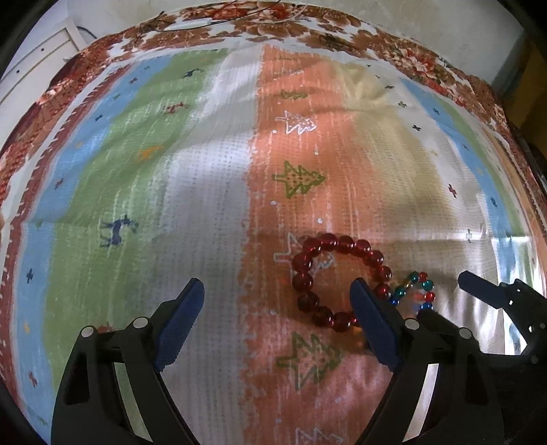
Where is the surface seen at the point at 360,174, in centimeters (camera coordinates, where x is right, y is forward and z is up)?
(7.6, 17.7, 4.7)

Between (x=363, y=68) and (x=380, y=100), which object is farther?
(x=363, y=68)

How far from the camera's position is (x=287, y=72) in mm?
251

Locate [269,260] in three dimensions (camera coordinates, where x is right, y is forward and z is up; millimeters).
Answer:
(-5, 136, -22)

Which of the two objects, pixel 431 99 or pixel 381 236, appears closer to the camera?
pixel 381 236

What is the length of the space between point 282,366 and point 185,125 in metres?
0.225

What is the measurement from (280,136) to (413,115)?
24.5 centimetres

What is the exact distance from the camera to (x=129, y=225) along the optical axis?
0.427ft

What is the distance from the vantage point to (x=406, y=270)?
0.140 meters

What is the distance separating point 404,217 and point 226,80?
0.269 metres

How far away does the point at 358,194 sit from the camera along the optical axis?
0.166 metres

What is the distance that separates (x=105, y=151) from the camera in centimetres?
16.1

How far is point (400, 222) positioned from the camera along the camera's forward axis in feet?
0.518

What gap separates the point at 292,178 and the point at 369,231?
7.4 cm

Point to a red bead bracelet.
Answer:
(338, 277)

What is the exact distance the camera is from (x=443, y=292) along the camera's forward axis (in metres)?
0.134

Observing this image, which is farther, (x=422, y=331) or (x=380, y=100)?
(x=380, y=100)

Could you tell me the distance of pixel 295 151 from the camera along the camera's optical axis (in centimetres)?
18.0

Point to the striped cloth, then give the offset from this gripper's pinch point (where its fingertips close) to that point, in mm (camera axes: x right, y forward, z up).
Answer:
[212,205], offset (-47, 16, 49)

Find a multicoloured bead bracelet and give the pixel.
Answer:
[415,289]
